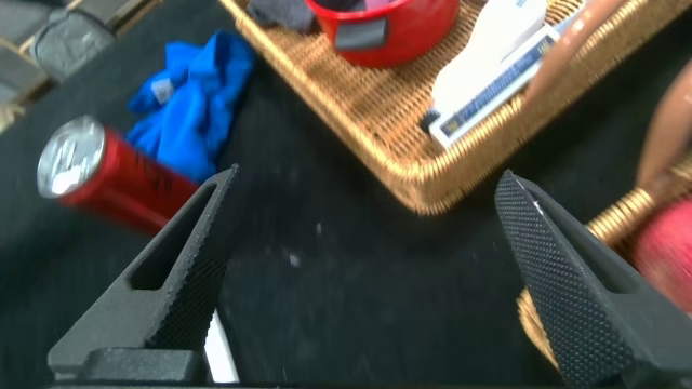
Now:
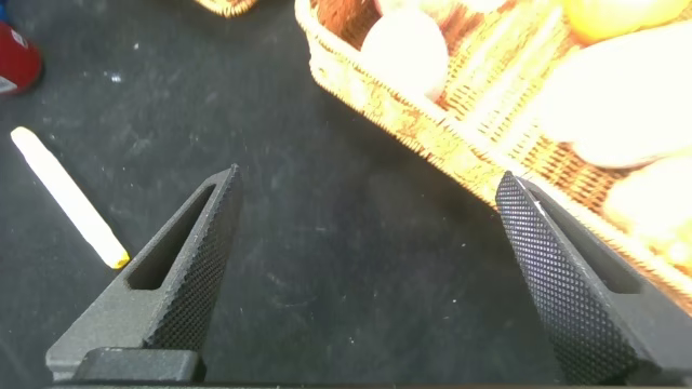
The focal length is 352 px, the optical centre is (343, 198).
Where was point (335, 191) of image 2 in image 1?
out of view
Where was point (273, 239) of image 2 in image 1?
out of view
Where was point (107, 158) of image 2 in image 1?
[271, 355]
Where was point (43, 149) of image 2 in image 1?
[218, 330]
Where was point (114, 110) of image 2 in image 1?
[286, 299]
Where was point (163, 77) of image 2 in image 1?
[341, 273]
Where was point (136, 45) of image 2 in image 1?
[319, 228]
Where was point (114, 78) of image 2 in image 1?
[292, 259]
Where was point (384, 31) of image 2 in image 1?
hidden
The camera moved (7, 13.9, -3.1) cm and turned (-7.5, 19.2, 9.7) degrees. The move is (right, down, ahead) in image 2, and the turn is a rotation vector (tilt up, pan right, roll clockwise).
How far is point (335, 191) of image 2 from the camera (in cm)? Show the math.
In image 1: out of view, so can't triangulate
Estimated depth: about 27.1 cm
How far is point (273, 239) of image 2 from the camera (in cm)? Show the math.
In image 1: out of view, so can't triangulate
Estimated depth: about 26.5 cm
